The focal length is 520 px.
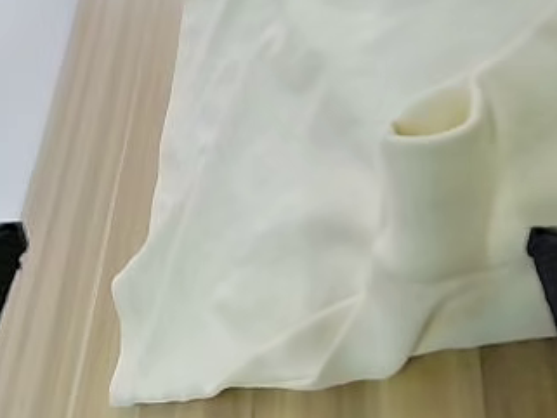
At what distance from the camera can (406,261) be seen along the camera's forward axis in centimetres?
12.4

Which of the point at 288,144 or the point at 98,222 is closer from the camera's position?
the point at 288,144

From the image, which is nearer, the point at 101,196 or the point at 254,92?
the point at 254,92

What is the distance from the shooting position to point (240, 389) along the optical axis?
0.21 metres

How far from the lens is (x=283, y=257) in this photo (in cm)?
20.5

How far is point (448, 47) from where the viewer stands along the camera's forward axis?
16.4cm

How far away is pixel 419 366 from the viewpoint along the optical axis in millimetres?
147

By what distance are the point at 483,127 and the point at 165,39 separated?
1.135ft

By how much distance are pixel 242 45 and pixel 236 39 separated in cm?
1.1

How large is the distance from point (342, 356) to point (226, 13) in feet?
0.72

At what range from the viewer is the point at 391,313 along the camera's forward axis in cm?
13.9

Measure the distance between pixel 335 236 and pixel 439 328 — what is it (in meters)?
0.06

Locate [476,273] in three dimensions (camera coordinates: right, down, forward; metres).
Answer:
(0.047, 0.015, 0.127)

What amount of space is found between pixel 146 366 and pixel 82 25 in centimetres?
62.4

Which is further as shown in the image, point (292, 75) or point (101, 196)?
point (101, 196)

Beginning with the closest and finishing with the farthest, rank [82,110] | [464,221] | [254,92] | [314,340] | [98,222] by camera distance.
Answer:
[464,221]
[314,340]
[254,92]
[98,222]
[82,110]

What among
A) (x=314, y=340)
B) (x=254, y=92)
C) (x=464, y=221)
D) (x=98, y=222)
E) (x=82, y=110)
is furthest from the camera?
(x=82, y=110)

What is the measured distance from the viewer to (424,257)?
122 mm

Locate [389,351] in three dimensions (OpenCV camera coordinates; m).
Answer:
(0.030, 0.038, 0.145)

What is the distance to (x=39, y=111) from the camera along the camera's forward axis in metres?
0.75

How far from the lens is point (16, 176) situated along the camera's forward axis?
0.72m

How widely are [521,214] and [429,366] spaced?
0.158ft

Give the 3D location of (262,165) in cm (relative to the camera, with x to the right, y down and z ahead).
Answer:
(-0.7, -2.0, 23.6)
